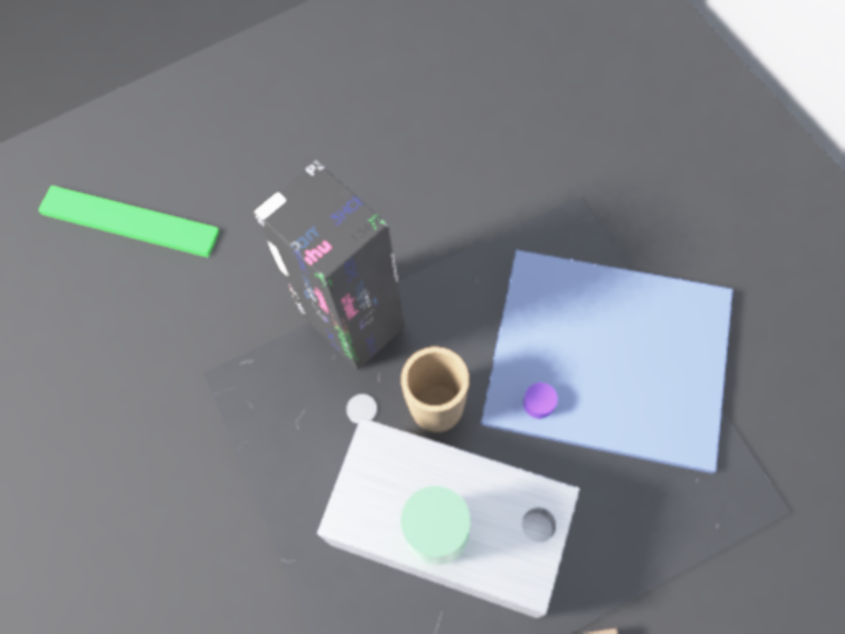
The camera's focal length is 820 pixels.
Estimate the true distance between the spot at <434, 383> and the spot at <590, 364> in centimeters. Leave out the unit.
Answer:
13.0
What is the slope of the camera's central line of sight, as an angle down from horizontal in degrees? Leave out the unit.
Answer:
68
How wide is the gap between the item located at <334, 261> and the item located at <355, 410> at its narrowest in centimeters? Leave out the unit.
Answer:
2.2
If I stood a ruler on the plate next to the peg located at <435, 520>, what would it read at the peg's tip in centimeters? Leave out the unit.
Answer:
5.8
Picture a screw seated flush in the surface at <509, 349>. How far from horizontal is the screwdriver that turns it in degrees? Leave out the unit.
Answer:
90
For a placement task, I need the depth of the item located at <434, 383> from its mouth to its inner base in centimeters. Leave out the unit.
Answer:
7.3
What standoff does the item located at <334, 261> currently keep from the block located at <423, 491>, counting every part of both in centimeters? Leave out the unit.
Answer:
6.0
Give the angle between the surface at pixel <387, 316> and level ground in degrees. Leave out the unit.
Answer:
90
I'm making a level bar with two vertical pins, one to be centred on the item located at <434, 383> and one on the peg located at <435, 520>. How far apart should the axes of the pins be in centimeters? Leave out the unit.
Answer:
11.1
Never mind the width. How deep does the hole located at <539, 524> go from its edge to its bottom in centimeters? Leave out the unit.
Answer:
2.8
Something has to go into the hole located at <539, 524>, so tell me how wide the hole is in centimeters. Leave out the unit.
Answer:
2.4
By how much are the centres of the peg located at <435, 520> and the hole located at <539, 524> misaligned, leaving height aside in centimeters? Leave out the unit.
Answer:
7.2
